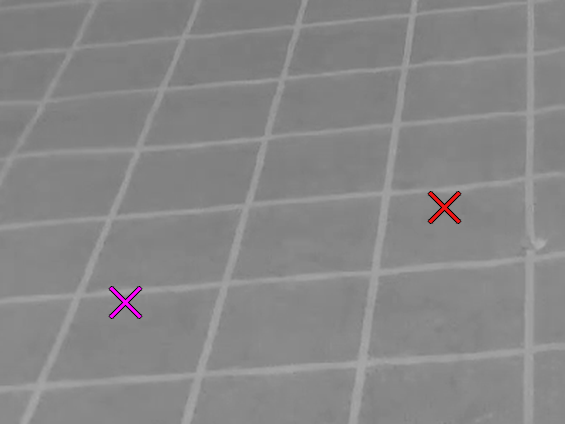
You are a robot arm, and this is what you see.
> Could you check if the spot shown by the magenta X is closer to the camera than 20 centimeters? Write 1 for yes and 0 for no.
0
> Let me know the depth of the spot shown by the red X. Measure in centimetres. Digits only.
40.3
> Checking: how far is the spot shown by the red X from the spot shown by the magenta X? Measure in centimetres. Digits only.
10.3
